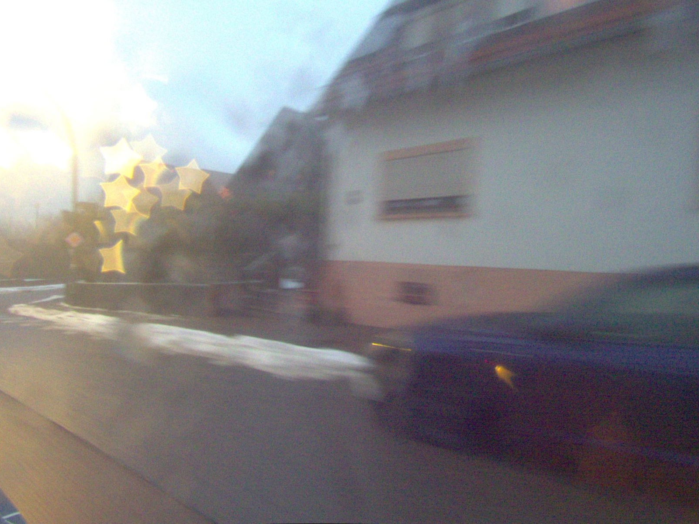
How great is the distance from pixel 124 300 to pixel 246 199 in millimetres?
5003

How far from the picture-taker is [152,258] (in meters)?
13.5

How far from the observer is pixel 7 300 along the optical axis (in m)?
21.4

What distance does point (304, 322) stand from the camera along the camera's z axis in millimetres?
9834

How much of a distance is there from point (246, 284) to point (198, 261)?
265 centimetres

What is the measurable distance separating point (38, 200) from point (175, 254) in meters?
6.32

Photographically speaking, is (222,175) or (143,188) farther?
(222,175)

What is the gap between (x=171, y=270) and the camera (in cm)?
1441

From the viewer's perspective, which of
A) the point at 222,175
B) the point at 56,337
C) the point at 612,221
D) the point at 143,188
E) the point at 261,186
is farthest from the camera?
the point at 222,175

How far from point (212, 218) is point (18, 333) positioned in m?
5.55

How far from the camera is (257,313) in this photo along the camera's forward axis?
10916 millimetres

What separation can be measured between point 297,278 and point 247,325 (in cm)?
392

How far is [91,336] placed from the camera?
30.7ft

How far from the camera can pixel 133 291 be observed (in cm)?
1326

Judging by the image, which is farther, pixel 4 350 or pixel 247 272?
pixel 247 272

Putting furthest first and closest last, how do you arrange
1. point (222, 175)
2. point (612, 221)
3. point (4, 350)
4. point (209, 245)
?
point (222, 175)
point (209, 245)
point (4, 350)
point (612, 221)

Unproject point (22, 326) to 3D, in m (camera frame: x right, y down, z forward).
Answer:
(-9.04, 1.74, 11.54)

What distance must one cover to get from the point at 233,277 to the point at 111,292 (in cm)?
442

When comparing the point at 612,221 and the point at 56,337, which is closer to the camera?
the point at 612,221

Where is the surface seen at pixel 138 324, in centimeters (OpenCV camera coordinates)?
(-524, 150, 1052)

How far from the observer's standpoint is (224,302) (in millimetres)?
11190

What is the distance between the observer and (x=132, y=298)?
13328 millimetres

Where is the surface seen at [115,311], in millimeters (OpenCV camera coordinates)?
(-7567, 1545, 13696)
